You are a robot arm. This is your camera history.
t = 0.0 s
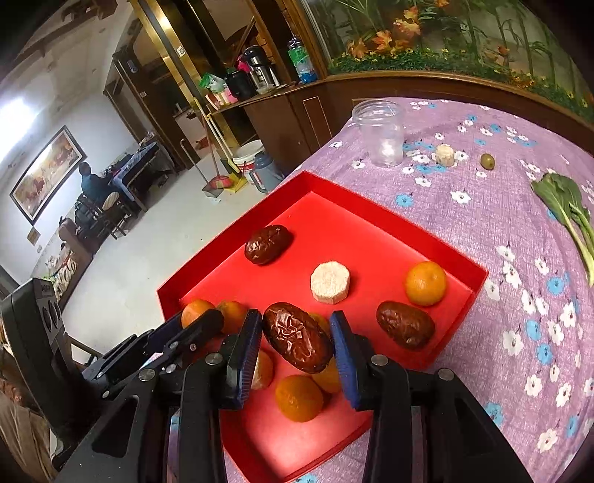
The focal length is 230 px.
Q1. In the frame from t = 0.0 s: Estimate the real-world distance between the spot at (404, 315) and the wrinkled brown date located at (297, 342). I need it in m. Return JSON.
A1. {"value_m": 0.084}

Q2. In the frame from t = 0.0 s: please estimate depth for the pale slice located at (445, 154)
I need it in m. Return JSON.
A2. {"value_m": 0.242}

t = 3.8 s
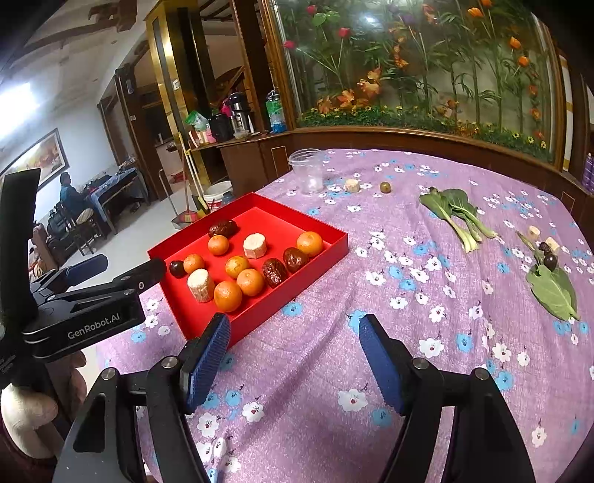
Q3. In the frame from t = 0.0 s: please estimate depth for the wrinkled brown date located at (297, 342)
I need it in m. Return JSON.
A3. {"value_m": 0.106}

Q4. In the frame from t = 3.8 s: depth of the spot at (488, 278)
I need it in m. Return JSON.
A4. {"value_m": 0.221}

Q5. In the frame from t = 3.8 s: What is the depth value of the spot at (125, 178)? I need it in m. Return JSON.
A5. {"value_m": 2.723}

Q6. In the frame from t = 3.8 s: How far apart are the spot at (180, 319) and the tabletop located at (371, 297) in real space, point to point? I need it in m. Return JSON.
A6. {"value_m": 0.231}

